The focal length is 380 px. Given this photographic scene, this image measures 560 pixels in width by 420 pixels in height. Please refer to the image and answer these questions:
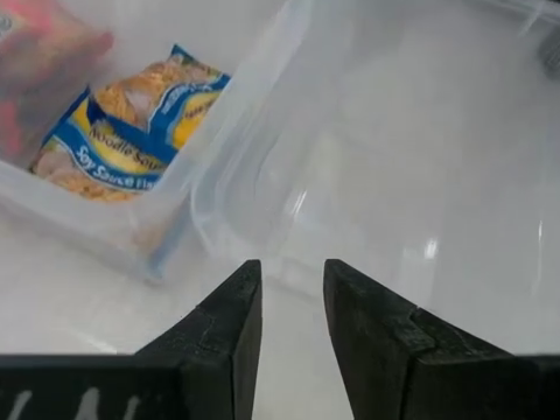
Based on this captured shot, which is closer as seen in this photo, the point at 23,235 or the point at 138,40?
the point at 23,235

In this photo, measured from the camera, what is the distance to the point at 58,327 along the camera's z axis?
0.842 feet

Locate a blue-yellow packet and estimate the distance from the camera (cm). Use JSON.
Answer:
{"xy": [126, 124], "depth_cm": 28.4}

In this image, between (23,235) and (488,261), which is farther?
(488,261)

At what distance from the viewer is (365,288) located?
0.273 feet

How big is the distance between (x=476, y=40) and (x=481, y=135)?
16.5 cm

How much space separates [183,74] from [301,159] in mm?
133

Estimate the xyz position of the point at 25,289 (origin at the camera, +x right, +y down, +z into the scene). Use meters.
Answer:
(-0.187, 0.059, 0.265)

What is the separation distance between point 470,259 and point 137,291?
27.9 cm

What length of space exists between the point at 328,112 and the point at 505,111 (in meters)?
0.208

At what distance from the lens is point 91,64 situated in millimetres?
354

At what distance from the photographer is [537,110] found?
444 millimetres

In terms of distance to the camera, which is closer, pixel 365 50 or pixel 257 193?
pixel 257 193

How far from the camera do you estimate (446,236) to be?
13.51 inches

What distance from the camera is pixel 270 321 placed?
282mm

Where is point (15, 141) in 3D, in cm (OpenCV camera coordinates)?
(-22.3, -5.8, 30.6)

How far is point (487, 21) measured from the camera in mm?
518

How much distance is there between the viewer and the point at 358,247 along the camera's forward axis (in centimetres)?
32.4
